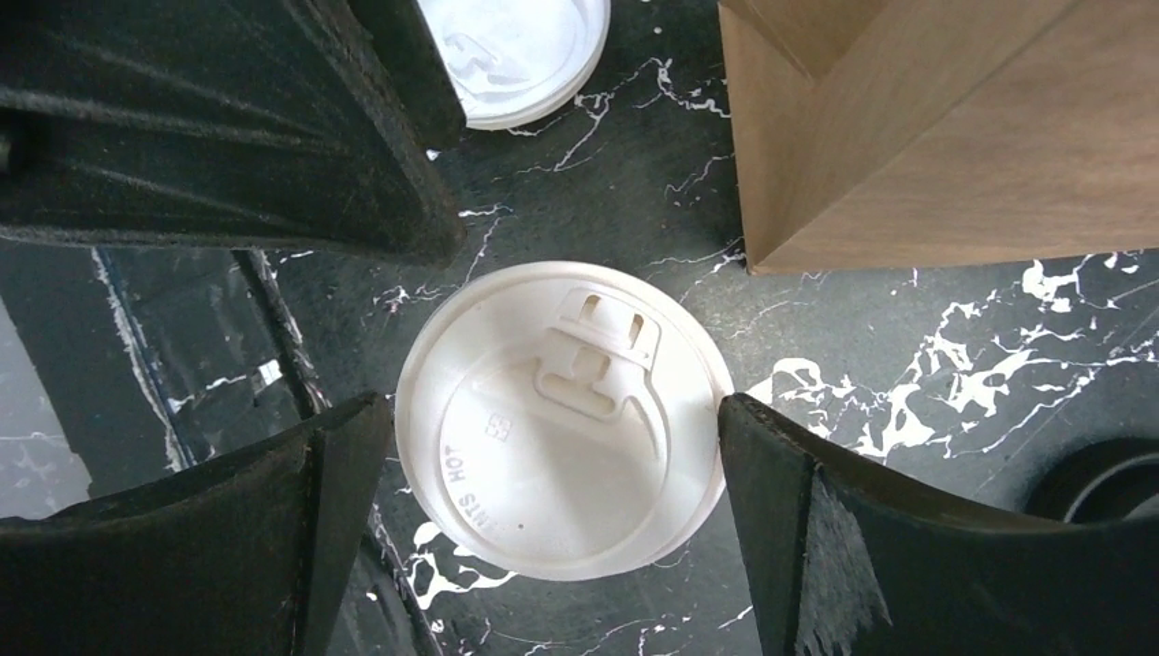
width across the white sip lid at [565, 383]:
0.08 m.
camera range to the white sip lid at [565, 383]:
0.15 m.
